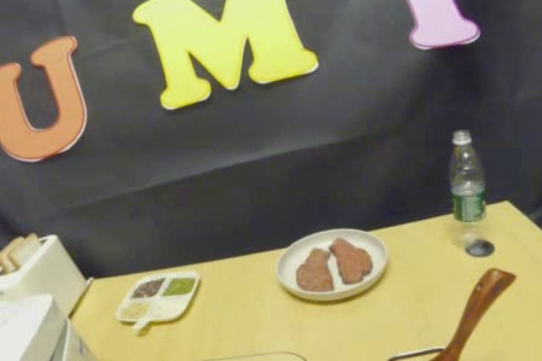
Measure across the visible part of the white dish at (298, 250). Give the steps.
Actual size ≈ 21.0 cm
Edges: (278, 278), (387, 251)
Size in pixels = √((387 - 278)² + (278 - 251)²) = 112 px
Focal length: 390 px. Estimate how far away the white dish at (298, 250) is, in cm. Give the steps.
Distance = focal length · actual size / size in pixels = 390 · 21.0 / 112 = 73.1 cm
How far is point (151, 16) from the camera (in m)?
0.77
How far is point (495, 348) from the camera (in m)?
0.40
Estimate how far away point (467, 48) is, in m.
0.68
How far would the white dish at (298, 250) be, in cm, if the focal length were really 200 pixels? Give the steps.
Distance = focal length · actual size / size in pixels = 200 · 21.0 / 112 = 37.5 cm
